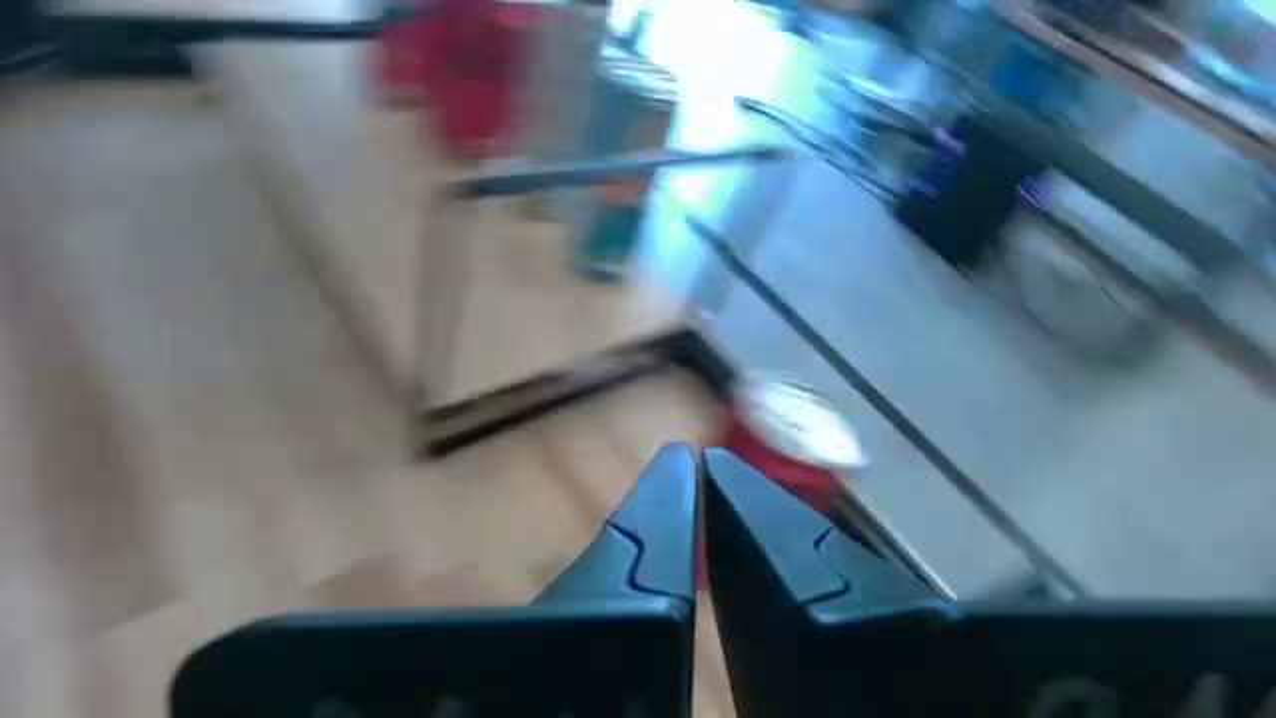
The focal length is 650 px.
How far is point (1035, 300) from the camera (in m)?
2.736
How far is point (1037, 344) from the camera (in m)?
2.532
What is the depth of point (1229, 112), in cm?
241.6
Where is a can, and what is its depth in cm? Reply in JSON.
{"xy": [790, 435], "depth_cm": 29.2}
